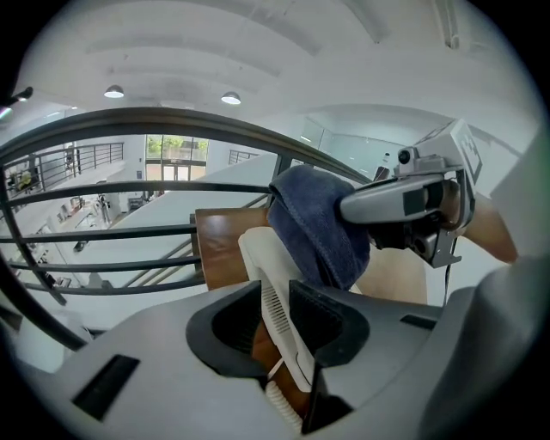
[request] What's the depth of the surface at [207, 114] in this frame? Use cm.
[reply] 27.5cm.
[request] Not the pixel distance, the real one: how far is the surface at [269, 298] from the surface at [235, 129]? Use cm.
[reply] 42.9cm.
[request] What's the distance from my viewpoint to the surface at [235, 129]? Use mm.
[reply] 333mm.
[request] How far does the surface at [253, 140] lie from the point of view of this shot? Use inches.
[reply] 15.1in.
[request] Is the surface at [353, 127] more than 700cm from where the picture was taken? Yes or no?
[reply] No.
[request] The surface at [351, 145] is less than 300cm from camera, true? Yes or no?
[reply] No.
